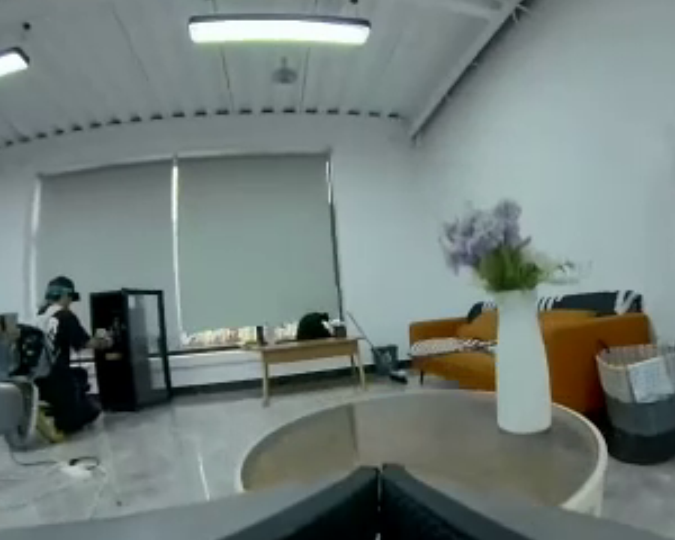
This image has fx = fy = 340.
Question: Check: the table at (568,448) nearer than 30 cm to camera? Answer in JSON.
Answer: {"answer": false}

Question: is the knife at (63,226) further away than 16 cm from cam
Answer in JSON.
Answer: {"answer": null}

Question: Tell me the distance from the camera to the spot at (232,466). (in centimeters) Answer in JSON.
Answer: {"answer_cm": 149}

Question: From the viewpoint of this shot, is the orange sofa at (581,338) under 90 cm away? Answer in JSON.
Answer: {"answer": false}

